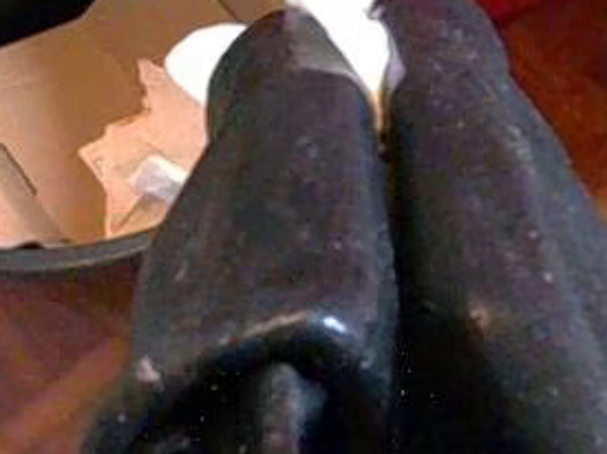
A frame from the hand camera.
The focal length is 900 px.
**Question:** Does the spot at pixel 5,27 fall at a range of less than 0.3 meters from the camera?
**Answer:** No

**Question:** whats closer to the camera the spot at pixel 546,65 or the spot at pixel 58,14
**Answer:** The spot at pixel 58,14

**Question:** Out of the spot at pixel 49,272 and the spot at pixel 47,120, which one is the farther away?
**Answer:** The spot at pixel 47,120

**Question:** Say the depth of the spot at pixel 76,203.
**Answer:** ~0.523 meters

